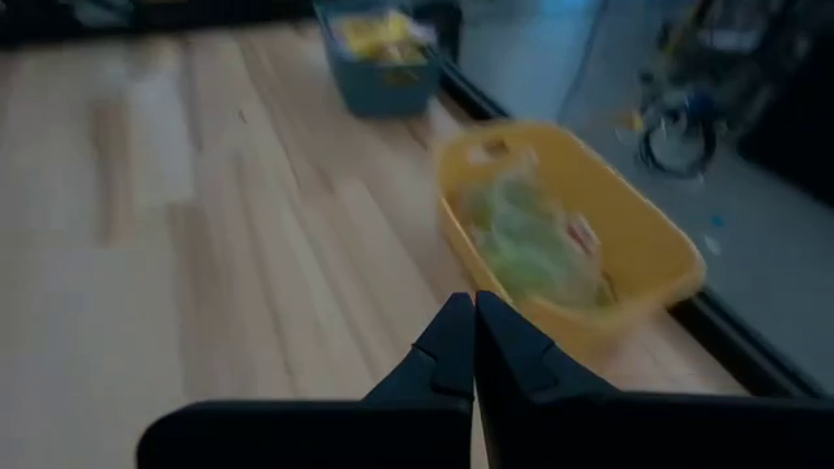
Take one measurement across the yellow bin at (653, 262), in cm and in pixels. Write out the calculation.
Real span ≈ 15.5 cm
Edge pixels: (449, 142), (646, 317)
Span in pixels = √((646 - 449)² + (317 - 142)²) = 264 px
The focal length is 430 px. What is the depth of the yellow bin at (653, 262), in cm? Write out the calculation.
Depth = focal length × real span / span in pixels = 430 × 15.5 / 264 = 25.2 cm
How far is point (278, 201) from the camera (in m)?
0.310
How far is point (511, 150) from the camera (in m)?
0.301
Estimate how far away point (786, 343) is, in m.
1.252
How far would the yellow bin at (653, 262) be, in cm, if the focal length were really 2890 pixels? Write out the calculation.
Depth = focal length × real span / span in pixels = 2890 × 15.5 / 264 = 169.7 cm
